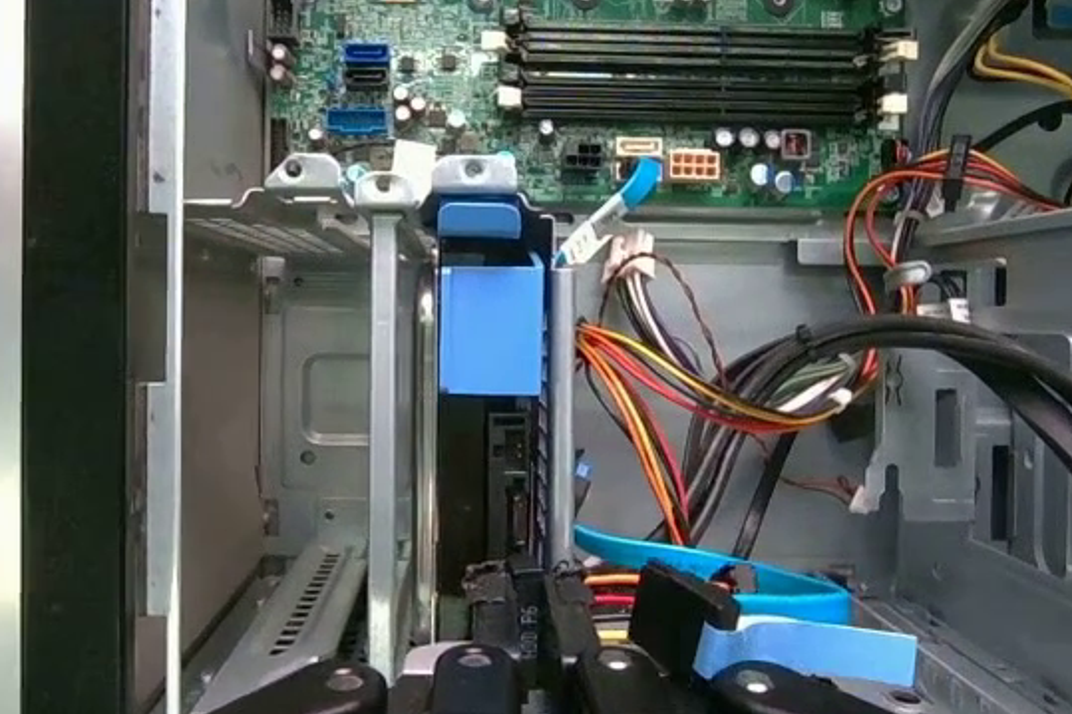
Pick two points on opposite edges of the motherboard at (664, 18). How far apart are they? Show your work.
True size ≈ 24.2 cm
Endpoints: (269, 18), (905, 18)
Apparent size = 905 - 269 = 636 px
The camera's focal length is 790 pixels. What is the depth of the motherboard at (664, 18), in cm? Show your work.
Depth = focal length · true size / apparent size = 790 · 24.2 / 636 = 30.1 cm
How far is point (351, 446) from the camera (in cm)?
31.3
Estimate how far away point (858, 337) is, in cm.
25.0
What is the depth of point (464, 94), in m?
0.30
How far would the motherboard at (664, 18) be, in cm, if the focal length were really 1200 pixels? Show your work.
Depth = focal length · true size / apparent size = 1200 · 24.2 / 636 = 45.7 cm
